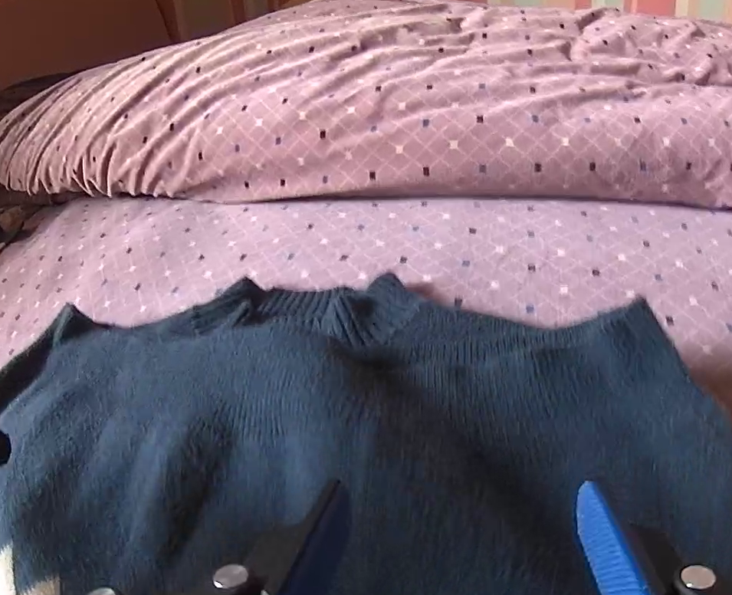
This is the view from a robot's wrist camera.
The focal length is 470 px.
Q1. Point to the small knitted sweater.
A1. (x=323, y=438)

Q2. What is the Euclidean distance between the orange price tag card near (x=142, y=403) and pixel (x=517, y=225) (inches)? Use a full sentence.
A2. I'd need a view that shows the orange price tag card, and this one doesn't.

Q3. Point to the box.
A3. I can't find the box in this picture.

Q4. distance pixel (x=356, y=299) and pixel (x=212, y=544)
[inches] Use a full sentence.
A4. As the crow flies, pixel (x=356, y=299) to pixel (x=212, y=544) is 7.4 inches.

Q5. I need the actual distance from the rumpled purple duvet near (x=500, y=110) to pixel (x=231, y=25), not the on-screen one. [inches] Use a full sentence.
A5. The rumpled purple duvet near (x=500, y=110) and pixel (x=231, y=25) sit about 53.7 inches from each other.

